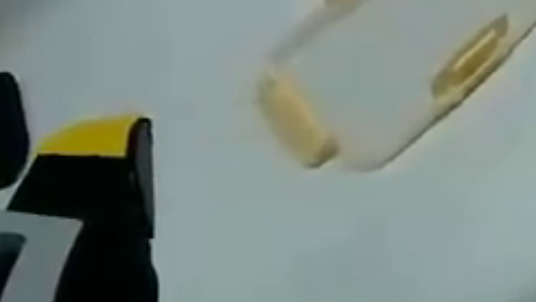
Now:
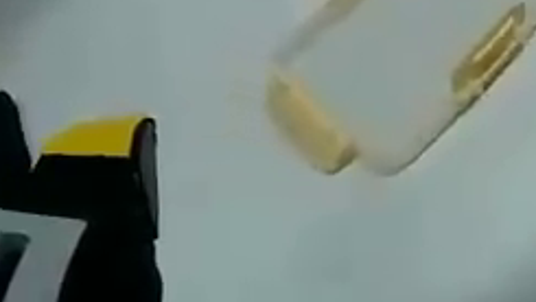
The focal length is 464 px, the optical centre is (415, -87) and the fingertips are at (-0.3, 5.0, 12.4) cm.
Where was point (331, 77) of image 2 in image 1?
[321, 77]
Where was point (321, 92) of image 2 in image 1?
[309, 91]
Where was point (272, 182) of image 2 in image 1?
[258, 174]
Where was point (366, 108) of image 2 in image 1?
[353, 108]
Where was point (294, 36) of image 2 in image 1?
[292, 34]
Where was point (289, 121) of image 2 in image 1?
[279, 117]
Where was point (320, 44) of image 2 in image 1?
[317, 43]
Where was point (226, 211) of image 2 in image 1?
[214, 200]
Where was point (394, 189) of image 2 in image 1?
[374, 186]
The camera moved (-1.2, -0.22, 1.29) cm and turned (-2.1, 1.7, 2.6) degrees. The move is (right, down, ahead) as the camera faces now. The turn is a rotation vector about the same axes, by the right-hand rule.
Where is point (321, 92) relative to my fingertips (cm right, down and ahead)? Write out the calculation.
In image 1: (309, 91)
Lens distortion: large, but it mostly cancels out here
Corrected for the turn = (309, 91) rotated by (2.1, -1.7, -2.6) degrees = (304, 78)
Disparity in x = 304 - 321 = -17 px
Pixels from centre = 304 - 415 = -111 px
Depth = (focal length × move right - pixels from centre × move ahead) / disparity = (464 × (-1.2) - (-111) × 1.29) / (-17) = (-556.8 - (-143.19)) / (-17) = -413.61 / (-17) = 24.3 cm
Right of the camera ≈ -5.3 cm
Down from the camera ≈ 10.1 cm
Offset = (right, down, depth) - fingertips = (-5.3, 10.1, 24.3) - (-0.3, 5.0, 12.4) = (-5.0, 5.1, 11.9) cm
Between the fingers? no
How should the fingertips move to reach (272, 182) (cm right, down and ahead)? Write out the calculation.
In image 1: (258, 174)
Lens distortion: large, but it mostly cancels out here
Corrected for the turn = (258, 174) rotated by (2.1, -1.7, -2.6) degrees = (257, 162)
Disparity in y = 162 - 182 = -20 px
Pixels from centre = 162 - (-87) = 249 px
Depth = (focal length × move down - pixels from centre × move ahead) / disparity = (464 × (-0.22) - 249 × 1.29) / (-20) = (-102.08 - 321.21) / (-20) = -423.29 / (-20) = 21.2 cm
Right of the camera ≈ -7.7 cm
Down from the camera ≈ 14.6 cm
Offset = (right, down, depth) - fingertips = (-7.7, 14.6, 21.2) - (-0.3, 5.0, 12.4) = (-7.4, 9.6, 8.8) cm
Between the fingers? no
